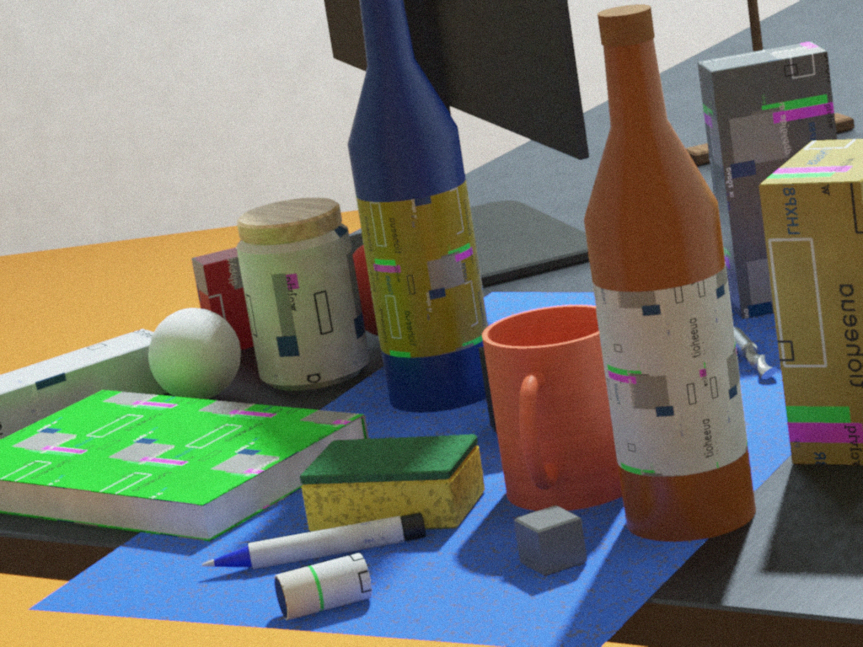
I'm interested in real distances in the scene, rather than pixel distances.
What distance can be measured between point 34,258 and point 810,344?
383.2cm

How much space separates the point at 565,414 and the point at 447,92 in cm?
61.4

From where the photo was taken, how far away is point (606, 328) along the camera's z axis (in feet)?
4.781

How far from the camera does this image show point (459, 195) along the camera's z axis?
1.740m

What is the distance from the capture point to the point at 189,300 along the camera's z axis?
15.495 feet

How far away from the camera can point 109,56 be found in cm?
514.4

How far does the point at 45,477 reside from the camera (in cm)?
167.8

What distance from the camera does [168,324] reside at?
72.80 inches

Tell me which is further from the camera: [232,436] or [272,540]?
[232,436]

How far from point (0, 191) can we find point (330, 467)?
12.400ft

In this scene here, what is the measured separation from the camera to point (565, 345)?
1.517m

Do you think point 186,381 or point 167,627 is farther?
point 167,627

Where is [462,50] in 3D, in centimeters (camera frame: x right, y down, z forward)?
(2.4, -21.6, 203.5)

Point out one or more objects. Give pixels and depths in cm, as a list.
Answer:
- sponge [393, 481]: 154.7 cm

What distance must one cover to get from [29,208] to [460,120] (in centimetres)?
90.2

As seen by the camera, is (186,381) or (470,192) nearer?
(186,381)

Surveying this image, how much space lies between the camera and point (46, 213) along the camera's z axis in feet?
17.226

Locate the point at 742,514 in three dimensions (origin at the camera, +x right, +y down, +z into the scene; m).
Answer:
(0.179, 0.109, 1.480)
